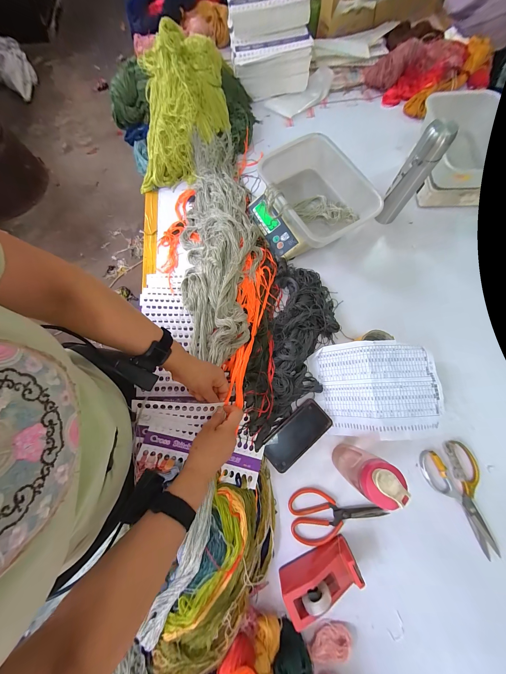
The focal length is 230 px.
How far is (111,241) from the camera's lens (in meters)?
1.43

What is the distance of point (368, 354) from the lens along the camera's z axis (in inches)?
19.84

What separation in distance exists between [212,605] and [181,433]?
0.29 metres

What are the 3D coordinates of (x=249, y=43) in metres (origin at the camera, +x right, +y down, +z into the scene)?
(-0.010, -0.922, 0.716)

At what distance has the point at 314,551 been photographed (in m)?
0.48

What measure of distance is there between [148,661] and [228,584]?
0.16 m

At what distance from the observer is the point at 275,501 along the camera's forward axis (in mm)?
508

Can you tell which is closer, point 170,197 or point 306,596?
point 306,596

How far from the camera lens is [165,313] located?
57.1 cm

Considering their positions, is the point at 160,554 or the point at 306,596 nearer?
the point at 160,554

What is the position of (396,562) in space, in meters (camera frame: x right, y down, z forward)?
(0.299, 0.472, 0.478)

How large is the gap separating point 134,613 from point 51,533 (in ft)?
0.57

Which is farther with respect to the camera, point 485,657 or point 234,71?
point 234,71

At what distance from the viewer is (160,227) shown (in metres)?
0.67

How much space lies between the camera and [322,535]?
1.585ft

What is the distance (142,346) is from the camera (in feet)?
1.23

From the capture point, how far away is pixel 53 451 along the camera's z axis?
182 mm

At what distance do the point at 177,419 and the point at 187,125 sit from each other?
76.1 centimetres

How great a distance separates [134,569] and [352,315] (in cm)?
65.4

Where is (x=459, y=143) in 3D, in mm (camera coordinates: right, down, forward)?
(637, -599, 706)

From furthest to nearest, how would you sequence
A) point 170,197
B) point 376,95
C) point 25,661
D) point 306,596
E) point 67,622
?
point 376,95 → point 170,197 → point 306,596 → point 67,622 → point 25,661

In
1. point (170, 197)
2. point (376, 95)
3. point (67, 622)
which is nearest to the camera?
point (67, 622)

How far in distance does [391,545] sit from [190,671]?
16.69 inches
